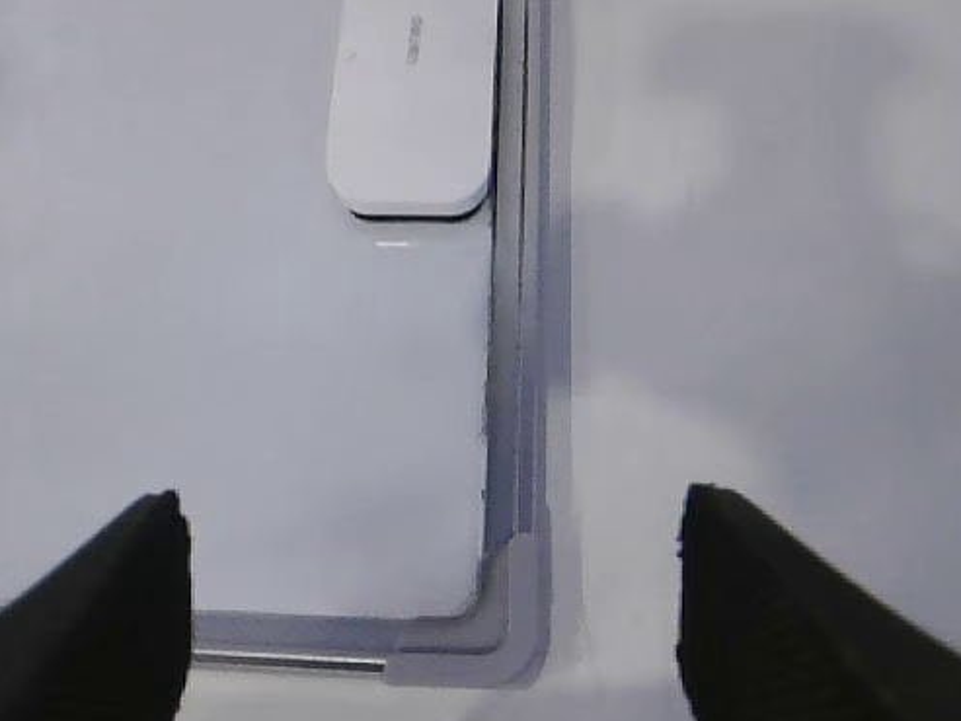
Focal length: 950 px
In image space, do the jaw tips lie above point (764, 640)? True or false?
true
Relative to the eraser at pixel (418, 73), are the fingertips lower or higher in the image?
lower
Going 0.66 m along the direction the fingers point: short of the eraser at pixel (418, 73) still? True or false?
false
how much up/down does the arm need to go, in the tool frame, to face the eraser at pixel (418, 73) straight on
up 0.018 m
